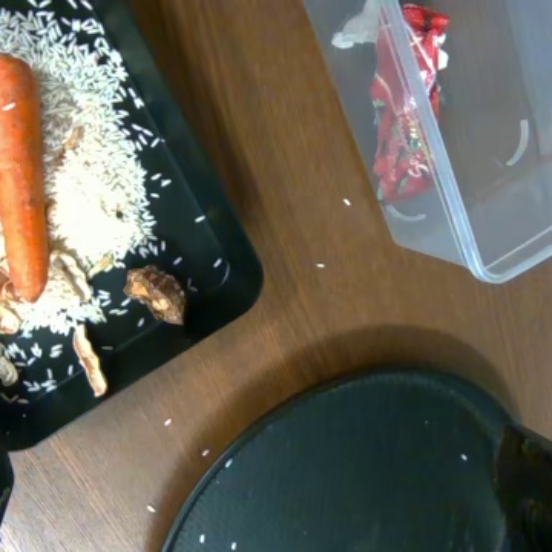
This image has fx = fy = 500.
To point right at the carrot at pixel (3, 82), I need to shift 5.0 inches left and 2.0 inches up.
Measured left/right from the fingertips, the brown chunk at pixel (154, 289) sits 2.4 inches left.
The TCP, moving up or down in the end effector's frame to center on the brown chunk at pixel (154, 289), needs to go 2.7 inches down.
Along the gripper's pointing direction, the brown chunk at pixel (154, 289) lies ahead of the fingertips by 7.9 inches.
